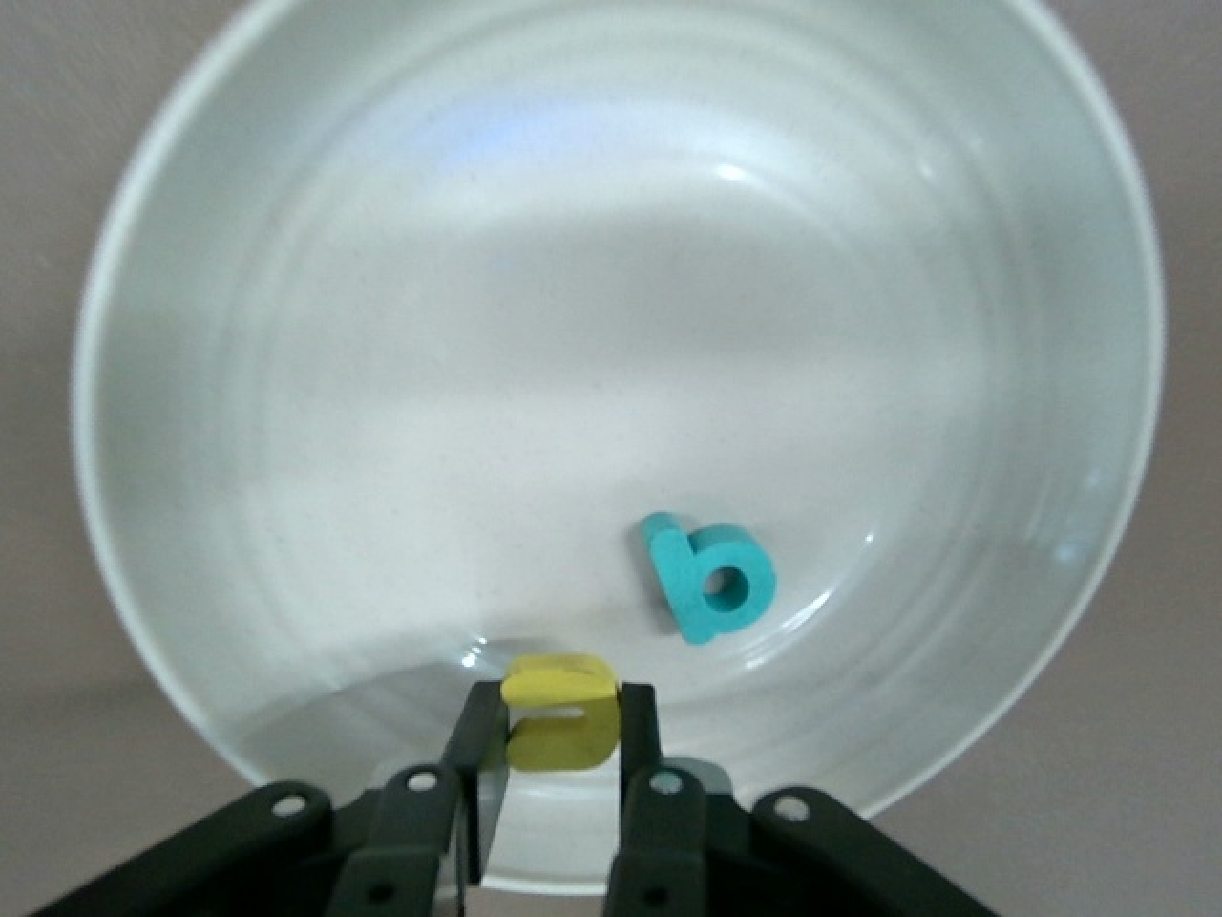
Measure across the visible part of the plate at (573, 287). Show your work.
True size: about 19.5 cm
Opposite edges: (73, 408), (1158, 408)
Size in pixels = 1158 - 73 = 1085 px
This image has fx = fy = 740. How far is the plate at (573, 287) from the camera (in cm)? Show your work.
Depth = focal length * true size / size in pixels = 740 * 19.5 / 1085 = 13.3 cm
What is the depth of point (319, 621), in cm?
15.3
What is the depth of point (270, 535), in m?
0.14
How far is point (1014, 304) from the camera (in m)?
0.15
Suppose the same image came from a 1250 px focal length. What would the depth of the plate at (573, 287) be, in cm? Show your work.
Depth = focal length * true size / size in pixels = 1250 * 19.5 / 1085 = 22.5 cm
